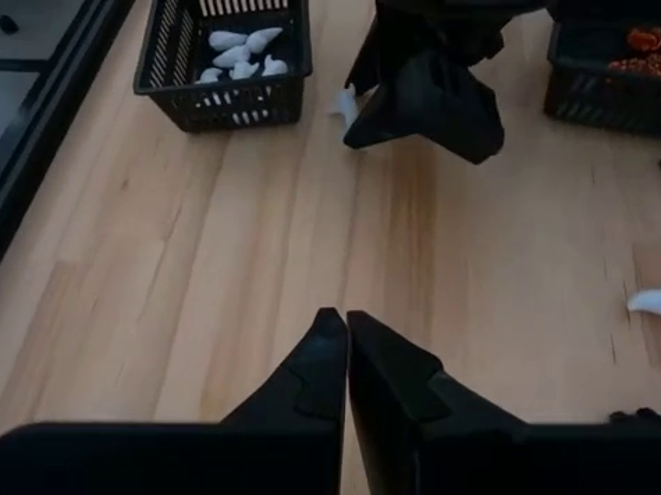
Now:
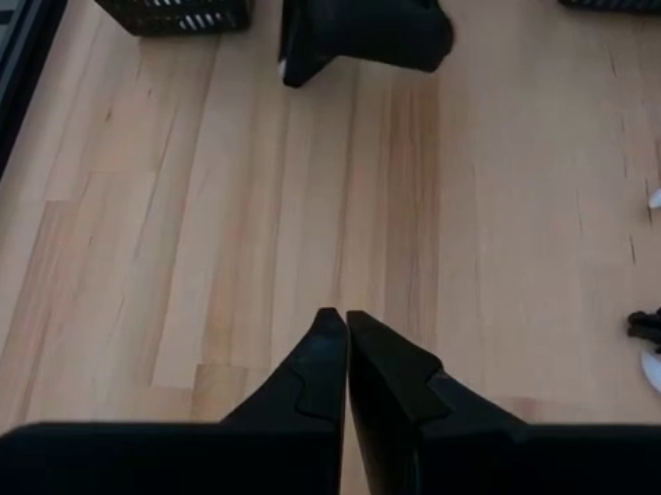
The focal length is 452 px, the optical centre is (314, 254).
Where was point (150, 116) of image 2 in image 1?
[165, 187]
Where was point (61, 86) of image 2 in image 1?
[83, 153]
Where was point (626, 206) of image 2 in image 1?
[606, 306]
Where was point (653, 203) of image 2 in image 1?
[631, 306]
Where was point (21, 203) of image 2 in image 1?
[31, 262]
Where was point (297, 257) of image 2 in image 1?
[294, 335]
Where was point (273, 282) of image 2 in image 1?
[270, 358]
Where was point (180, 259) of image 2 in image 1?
[181, 328]
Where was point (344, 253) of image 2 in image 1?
hidden
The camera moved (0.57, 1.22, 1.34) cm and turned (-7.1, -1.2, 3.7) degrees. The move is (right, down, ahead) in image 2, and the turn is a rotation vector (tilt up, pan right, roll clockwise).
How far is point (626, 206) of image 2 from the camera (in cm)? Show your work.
Match in image 1: (606, 306)
Lens distortion: small
With the camera's turn undone = (606, 306) rotated by (7.1, 1.2, -3.7) degrees = (619, 231)
Parallax in y = 231 - 206 = 25 px
Pixels from centre = 231 - 254 = -23 px
Depth = (focal length * move down - pixels from centre * move ahead) / parallax = (452 * 1.22 - (-23) * 1.34) / 25 = (551.44 - (-30.82)) / 25 = 582.26 / 25 = 23.3 cm
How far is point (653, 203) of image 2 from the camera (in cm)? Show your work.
Match in image 1: (631, 306)
Lens distortion: small
With the camera's turn undone = (631, 306) rotated by (7.1, 1.2, -3.7) degrees = (645, 229)
Parallax in y = 229 - 203 = 26 px
Pixels from centre = 229 - 254 = -25 px
Depth = (focal length * move down - pixels from centre * move ahead) / parallax = (452 * 1.22 - (-25) * 1.34) / 26 = (551.44 - (-33.5)) / 26 = 584.94 / 26 = 22.5 cm
